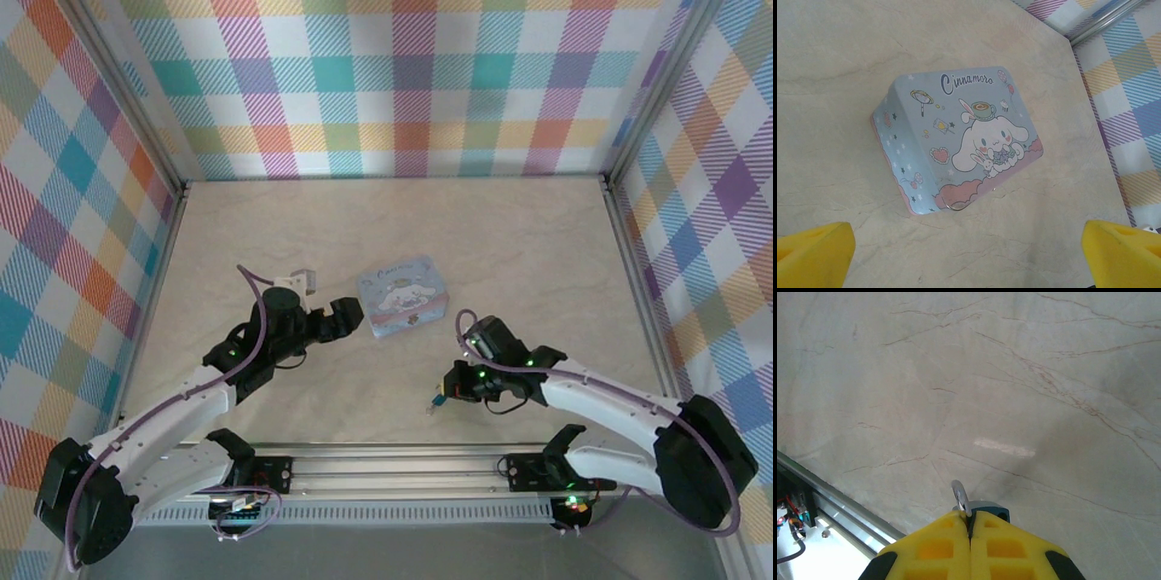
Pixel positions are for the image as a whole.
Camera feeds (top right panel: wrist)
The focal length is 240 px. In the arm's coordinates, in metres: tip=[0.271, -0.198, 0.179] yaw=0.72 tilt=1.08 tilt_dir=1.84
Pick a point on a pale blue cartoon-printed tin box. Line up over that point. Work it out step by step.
Pale blue cartoon-printed tin box: at (956, 137)
Going straight down, the gripper lands at: (850, 250)
Error right in the picture ≈ 0.053 m
Error up in the picture ≈ 0.096 m
Picture right, in the arm's axes = (cos(yaw), sin(yaw)) = (cos(0.72), sin(0.72)) = (0.752, 0.659)
Picture up, in the arm's axes = (-sin(yaw), cos(yaw)) = (-0.659, 0.752)
Move = error right × picture right + error up × picture up = 0.053 × (0.752, 0.659) + 0.096 × (-0.659, 0.752) = (-0.023, 0.107) m
New position = tip + move = (0.271, -0.198) + (-0.023, 0.107) = (0.248, -0.091) m
Length of the move = √((-0.023)² + 0.107²) = 0.109 m
Lined up already (within 0.02 m)? 0.109 ≥ 0.02, so no
